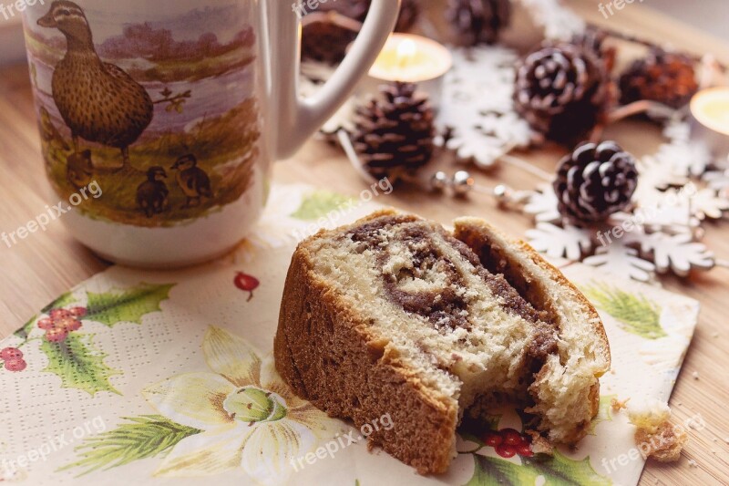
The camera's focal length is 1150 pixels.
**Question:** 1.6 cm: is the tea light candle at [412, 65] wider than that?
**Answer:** yes

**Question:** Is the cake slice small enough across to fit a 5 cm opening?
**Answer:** no

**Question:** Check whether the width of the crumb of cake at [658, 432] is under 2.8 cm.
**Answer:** yes

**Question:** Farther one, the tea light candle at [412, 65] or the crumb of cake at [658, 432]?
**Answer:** tea light candle

